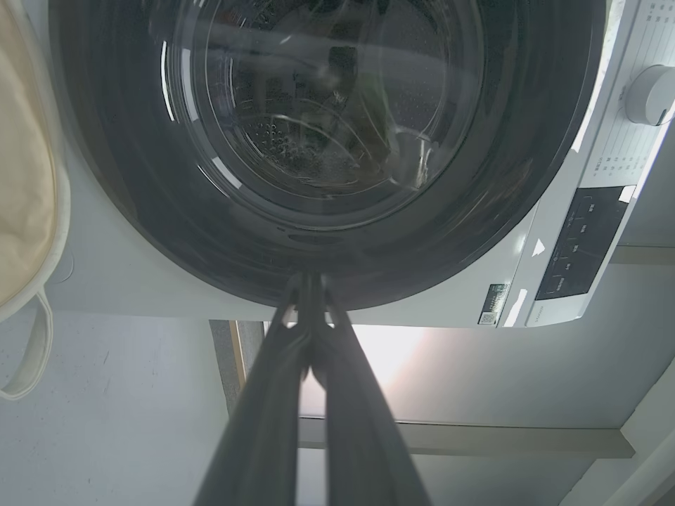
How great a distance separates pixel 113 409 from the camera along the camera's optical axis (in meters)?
0.79

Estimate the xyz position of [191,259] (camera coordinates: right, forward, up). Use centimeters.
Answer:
(-17.6, 40.6, -0.9)

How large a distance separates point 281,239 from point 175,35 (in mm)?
242

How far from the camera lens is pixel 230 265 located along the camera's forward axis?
0.42m

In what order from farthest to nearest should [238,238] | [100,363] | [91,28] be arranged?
1. [100,363]
2. [238,238]
3. [91,28]

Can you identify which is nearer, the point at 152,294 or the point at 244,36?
the point at 244,36

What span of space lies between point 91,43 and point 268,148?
194 mm

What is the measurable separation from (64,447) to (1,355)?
0.864 ft

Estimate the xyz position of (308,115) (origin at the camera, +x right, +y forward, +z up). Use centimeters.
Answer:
(-3.4, 38.5, 15.5)

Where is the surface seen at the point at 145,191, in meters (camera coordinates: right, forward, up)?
(-0.216, 0.374, 0.069)

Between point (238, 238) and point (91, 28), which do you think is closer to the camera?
point (91, 28)

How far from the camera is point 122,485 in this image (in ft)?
2.73

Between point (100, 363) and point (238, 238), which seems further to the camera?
point (100, 363)

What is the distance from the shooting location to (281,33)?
1.128 feet

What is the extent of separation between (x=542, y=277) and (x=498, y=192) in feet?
0.52

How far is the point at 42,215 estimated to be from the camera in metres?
0.33

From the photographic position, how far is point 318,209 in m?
0.43

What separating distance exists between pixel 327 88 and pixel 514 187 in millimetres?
222

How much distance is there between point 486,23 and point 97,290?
1.951 ft

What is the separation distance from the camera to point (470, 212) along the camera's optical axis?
0.39 meters

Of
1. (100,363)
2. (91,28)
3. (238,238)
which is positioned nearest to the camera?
(91,28)

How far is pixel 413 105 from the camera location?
36.7 centimetres

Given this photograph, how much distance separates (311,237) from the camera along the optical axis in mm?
420
